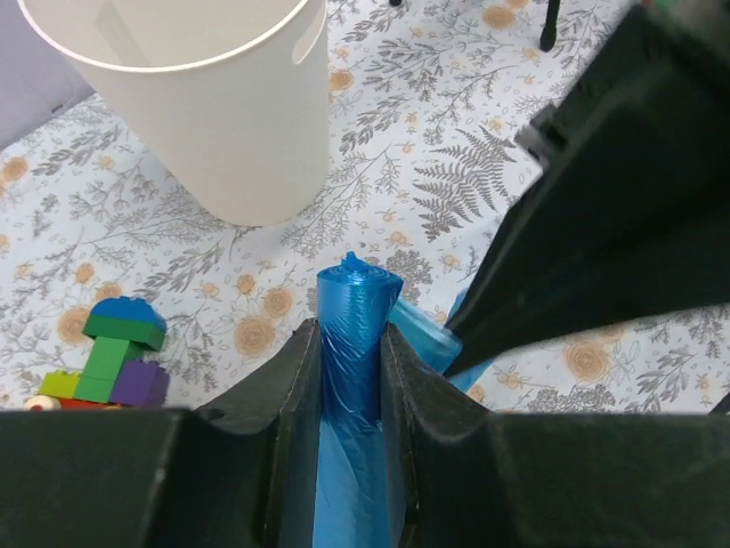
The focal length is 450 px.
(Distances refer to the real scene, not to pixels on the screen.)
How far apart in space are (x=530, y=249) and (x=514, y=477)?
9.9 cm

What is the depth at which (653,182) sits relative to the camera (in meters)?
0.088

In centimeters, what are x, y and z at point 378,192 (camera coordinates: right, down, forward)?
(2.4, -9.4, 49.0)

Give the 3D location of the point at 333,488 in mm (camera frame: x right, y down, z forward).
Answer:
(-7, 63, 135)

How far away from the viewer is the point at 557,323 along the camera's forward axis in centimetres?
12.5

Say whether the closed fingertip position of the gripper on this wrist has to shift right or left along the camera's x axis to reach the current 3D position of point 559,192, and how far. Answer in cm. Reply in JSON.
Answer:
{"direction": "right", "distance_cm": 5.0}

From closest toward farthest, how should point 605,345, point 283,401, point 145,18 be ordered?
point 283,401, point 145,18, point 605,345

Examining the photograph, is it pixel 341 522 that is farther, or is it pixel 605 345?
pixel 605 345

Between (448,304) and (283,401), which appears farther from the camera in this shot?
(448,304)

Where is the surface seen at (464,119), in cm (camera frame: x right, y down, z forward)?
(12.6, -18.4, 51.7)

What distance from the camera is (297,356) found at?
0.107 meters

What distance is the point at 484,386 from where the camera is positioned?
0.426m

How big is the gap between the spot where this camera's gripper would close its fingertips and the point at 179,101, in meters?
0.204

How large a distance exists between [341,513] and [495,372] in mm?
326

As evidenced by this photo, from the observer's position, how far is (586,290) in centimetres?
11.6

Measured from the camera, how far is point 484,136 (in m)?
0.510

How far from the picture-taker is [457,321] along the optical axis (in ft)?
0.484

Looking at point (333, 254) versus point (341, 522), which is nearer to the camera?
point (341, 522)

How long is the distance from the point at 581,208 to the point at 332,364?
0.077 meters

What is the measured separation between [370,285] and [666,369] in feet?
1.413

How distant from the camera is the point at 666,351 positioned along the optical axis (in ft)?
1.422

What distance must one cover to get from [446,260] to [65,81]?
0.486 m

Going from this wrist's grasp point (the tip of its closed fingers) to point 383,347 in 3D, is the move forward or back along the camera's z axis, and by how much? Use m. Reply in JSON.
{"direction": "back", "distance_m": 0.028}

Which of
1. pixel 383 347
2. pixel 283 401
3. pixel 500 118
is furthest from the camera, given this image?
pixel 500 118

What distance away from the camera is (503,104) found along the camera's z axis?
0.523 meters

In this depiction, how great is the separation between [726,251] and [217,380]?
1.361 feet

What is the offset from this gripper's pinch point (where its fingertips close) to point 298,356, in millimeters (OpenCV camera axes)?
(-12, 1, -42)
